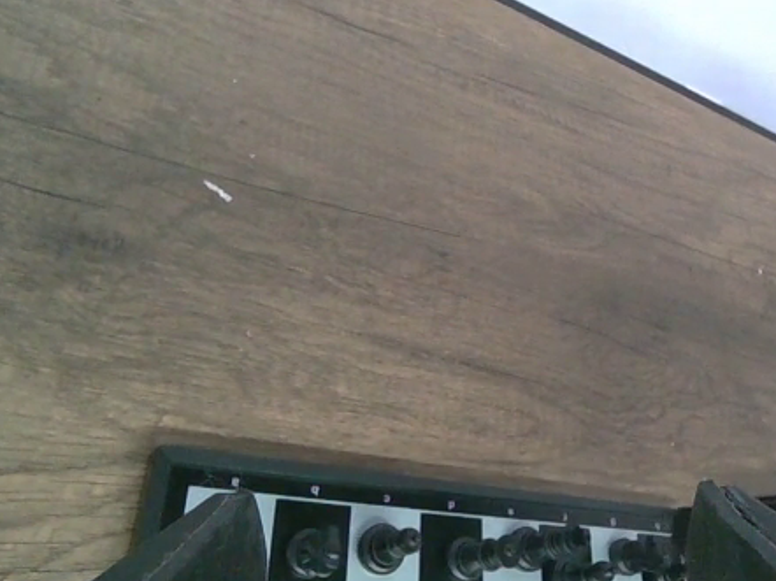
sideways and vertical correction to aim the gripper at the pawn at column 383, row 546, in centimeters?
left 3.6 centimeters; down 13.7 centimeters
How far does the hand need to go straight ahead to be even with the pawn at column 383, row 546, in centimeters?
12.8 centimeters
